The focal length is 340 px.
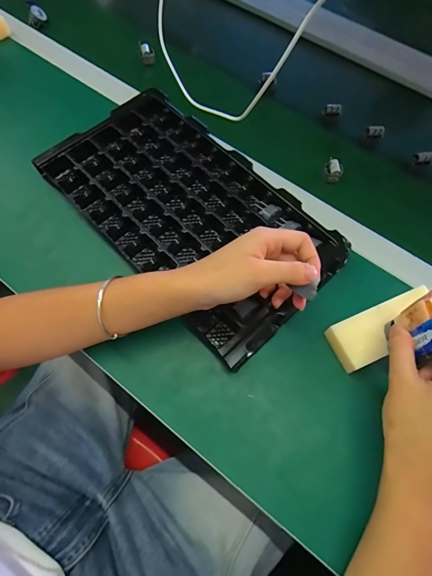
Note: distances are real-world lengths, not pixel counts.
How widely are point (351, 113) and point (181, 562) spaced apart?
0.78 m

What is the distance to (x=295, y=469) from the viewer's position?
0.32m

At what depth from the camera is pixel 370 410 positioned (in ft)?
1.11

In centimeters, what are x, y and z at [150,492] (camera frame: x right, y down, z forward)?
(-8.7, 27.0, 44.4)

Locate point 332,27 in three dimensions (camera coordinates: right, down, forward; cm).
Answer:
(21.5, -48.2, 61.9)

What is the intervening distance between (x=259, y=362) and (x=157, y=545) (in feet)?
0.84

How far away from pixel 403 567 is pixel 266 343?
0.21 meters

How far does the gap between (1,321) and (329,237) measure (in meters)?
0.35

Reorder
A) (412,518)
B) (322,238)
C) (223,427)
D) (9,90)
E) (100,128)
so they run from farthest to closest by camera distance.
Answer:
(9,90) → (100,128) → (322,238) → (223,427) → (412,518)

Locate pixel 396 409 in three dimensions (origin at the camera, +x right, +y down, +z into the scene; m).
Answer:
(0.152, 0.103, 0.283)

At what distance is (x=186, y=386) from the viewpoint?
35.1 cm

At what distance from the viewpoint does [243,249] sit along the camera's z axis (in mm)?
305

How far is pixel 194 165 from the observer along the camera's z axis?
1.421ft

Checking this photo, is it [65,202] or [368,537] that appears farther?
[65,202]

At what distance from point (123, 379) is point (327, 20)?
0.71 metres

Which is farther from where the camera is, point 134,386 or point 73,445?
point 73,445

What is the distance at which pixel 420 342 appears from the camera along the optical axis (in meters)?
0.30

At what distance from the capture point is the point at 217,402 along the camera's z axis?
347 mm

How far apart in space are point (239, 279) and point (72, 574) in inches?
13.39

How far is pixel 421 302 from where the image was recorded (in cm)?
30.2

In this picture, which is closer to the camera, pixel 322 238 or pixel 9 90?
pixel 322 238

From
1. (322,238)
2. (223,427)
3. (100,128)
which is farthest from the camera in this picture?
(100,128)

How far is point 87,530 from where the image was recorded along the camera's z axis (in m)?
0.37
